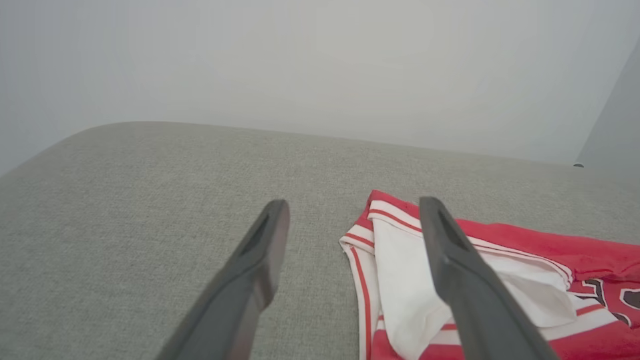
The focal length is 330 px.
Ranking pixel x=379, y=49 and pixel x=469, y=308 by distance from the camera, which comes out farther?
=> pixel x=379, y=49
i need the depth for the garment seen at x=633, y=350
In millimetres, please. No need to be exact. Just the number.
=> 195
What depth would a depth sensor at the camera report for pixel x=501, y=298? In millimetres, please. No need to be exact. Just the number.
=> 65
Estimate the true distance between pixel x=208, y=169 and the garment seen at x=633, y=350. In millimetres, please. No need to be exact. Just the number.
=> 391
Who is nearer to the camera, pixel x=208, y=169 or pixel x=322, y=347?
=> pixel x=322, y=347
